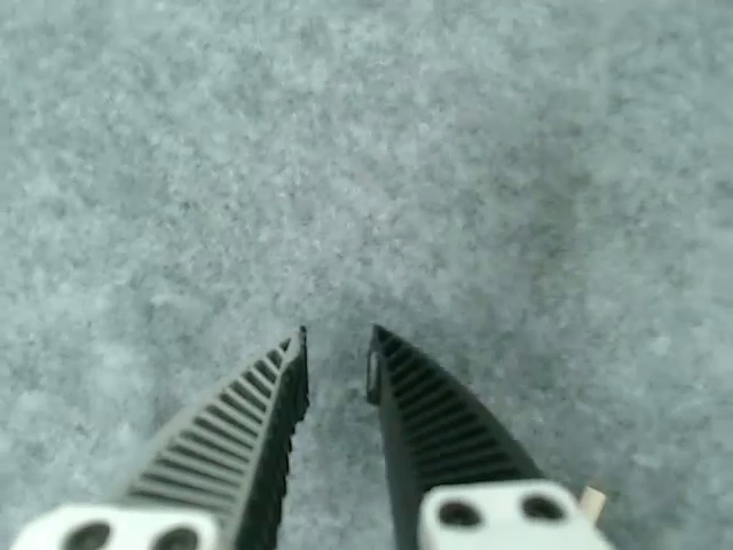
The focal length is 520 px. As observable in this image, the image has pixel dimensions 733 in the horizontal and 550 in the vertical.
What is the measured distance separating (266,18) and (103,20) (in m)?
0.047

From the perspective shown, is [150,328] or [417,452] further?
[150,328]

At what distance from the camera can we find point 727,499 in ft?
0.492

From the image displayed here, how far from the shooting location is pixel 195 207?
14.8 cm

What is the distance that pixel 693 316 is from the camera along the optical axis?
0.155 m

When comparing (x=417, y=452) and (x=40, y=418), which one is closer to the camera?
(x=417, y=452)

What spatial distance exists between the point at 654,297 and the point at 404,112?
93 millimetres

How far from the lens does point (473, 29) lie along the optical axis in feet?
0.524

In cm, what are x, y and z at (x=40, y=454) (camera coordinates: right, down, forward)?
(-8.8, 4.8, 13.9)

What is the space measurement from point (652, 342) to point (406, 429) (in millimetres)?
98

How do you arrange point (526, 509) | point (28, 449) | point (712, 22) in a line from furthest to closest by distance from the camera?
point (712, 22) > point (28, 449) > point (526, 509)

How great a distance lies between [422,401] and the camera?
0.099m

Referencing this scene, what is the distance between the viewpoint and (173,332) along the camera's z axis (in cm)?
14.5

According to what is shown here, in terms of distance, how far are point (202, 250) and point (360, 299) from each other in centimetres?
4.7

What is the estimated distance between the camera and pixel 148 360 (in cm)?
14.3

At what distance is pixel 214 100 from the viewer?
0.152 m

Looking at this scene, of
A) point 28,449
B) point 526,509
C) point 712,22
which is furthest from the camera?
point 712,22

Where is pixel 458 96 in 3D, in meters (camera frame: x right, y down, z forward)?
(0.028, -0.055, 0.157)

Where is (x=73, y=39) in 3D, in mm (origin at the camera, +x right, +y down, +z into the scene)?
(-85, -69, 151)

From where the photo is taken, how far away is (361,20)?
15.7 centimetres

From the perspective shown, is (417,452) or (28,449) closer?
(417,452)

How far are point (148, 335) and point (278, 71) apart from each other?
8.5cm

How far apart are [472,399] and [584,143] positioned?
9.9cm
